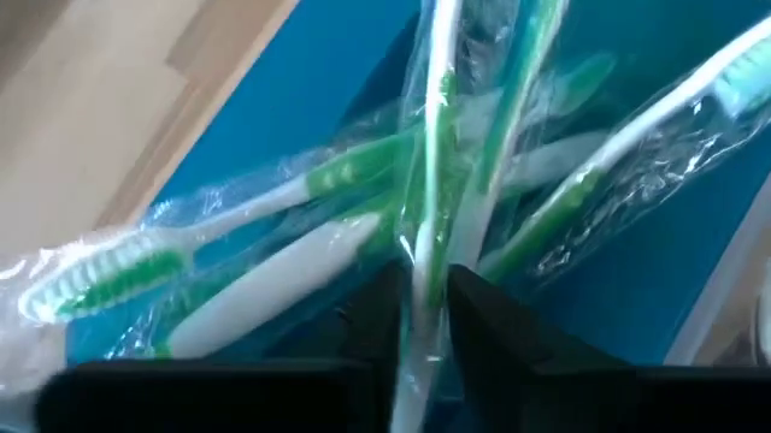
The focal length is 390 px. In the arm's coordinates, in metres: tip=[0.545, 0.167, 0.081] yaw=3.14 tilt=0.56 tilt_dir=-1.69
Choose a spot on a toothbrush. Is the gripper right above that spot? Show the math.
Toothbrush: at (731, 77)
Where the gripper would land: (423, 287)
Gap right in the image: about 0.080 m
Gap up in the image: about 0.053 m
Image right, in the arm's axes = (cos(yaw), sin(yaw)) = (cos(3.14), sin(3.14)) = (-1.000, 0.002)
Image up, in the arm's axes = (-sin(yaw), cos(yaw)) = (-0.002, -1.000)
Move = gap right * image right + gap up * image up = 0.080 * (-1.000, 0.002) + 0.053 * (-0.002, -1.000) = (-0.080, -0.053) m
New position = tip + move = (0.545, 0.167) + (-0.080, -0.053) = (0.465, 0.114) m
Length of the move = sqrt((-0.080)^2 + (-0.053)^2) = 0.096 m
Lined up (within 0.02 m)? 0.096 >= 0.02, so no
